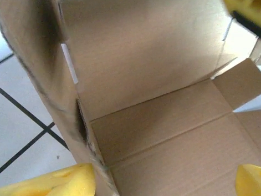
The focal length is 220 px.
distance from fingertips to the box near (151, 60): 117 mm
